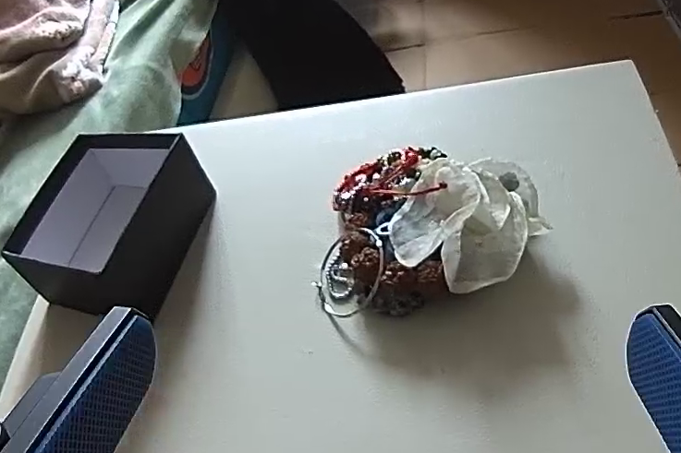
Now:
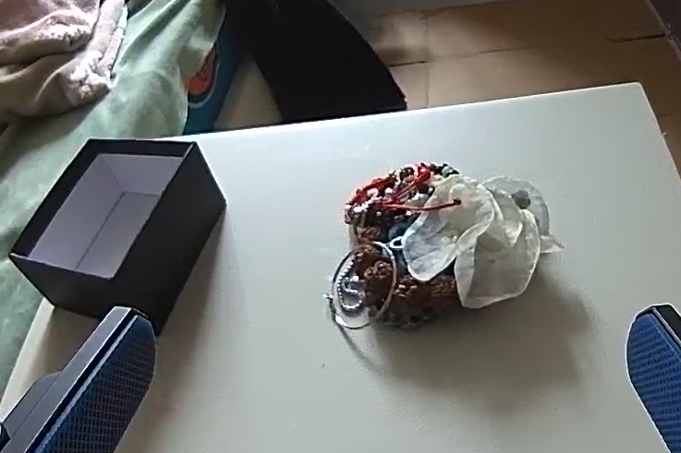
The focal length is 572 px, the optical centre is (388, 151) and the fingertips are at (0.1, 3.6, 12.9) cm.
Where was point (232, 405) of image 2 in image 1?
[223, 396]
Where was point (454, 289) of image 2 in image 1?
[441, 274]
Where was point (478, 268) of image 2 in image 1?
[464, 253]
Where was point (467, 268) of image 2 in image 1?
[453, 253]
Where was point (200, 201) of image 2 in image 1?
[188, 192]
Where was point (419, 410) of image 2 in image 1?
[409, 398]
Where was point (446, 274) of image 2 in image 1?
[433, 259]
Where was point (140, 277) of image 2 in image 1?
[130, 270]
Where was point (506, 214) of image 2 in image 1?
[493, 197]
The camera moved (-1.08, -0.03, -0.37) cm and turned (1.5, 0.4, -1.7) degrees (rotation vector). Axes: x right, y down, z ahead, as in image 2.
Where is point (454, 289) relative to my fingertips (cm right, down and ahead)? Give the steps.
Match in image 1: (441, 274)
Lens distortion: small
With the camera's turn undone = (441, 274) rotated by (-1.5, -0.4, 1.7) degrees = (433, 291)
Shift in x = 433 - 454 = -21 px
Pixels from centre = 433 - 388 = 45 px
Depth = (focal length * move right - pixels from centre * move ahead) / shift = (572 * (-1.08) - 45 * (-0.37)) / (-21) = (-617.76 - (-16.65)) / (-21) = -601.11 / (-21) = 28.6 cm
Right of the camera ≈ 3.4 cm
Down from the camera ≈ 7.1 cm
From the fingertips = (right, down, depth) - fingertips = (3.4, 7.1, 28.6) - (0.1, 3.6, 12.9) = (3.3, 3.5, 15.7) cm
Between the fingers? no
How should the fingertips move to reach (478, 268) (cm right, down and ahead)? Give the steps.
Match in image 1: (464, 253)
Lens distortion: small
With the camera's turn undone = (464, 253) rotated by (-1.5, -0.4, 1.7) degrees = (457, 271)
Shift in x = 457 - 478 = -21 px
Pixels from centre = 457 - 388 = 69 px
Depth = (focal length * move right - pixels from centre * move ahead) / shift = (572 * (-1.08) - 69 * (-0.37)) / (-21) = (-617.76 - (-25.53)) / (-21) = -592.23 / (-21) = 28.2 cm
Right of the camera = (x - centre x) * depth / focal length = (478 - 388) * 28.2 / 572 = 4.4 cm
Down from the camera = (y - centre y) * depth / focal length = (268 - 151) * 28.2 / 572 = 5.8 cm
From the fingertips = (right, down, depth) - fingertips = (4.4, 5.8, 28.2) - (0.1, 3.6, 12.9) = (4.3, 2.2, 15.3) cm
Between the fingers? no
